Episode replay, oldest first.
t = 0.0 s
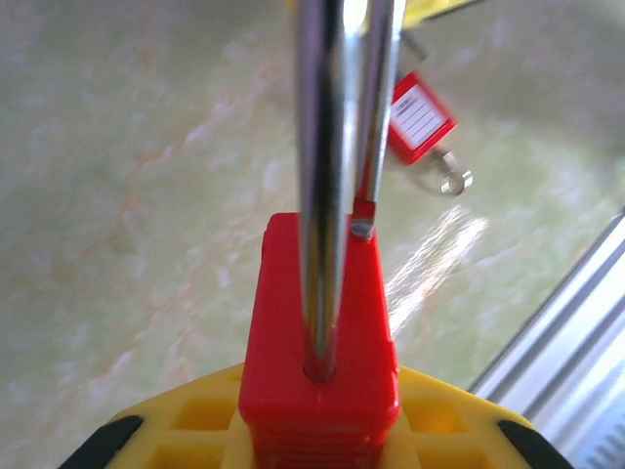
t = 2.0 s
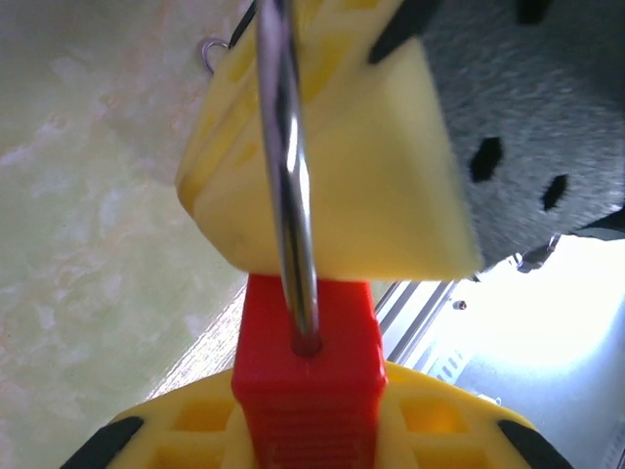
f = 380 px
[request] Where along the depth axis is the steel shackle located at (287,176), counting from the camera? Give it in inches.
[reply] 1.8
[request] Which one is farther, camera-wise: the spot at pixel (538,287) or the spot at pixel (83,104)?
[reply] spot at pixel (538,287)
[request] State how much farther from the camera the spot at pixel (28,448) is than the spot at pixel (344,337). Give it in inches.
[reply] 6.4
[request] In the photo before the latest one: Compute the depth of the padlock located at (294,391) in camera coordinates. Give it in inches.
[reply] 2.1
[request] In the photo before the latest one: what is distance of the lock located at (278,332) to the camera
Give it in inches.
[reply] 2.3
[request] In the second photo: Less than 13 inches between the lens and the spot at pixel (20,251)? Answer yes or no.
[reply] yes
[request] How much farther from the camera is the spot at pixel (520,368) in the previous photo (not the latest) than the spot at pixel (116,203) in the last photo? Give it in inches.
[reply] 1.5
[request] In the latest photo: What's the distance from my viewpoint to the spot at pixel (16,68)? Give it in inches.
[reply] 8.3
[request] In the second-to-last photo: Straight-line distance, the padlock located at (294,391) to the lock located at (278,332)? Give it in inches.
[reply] 0.4
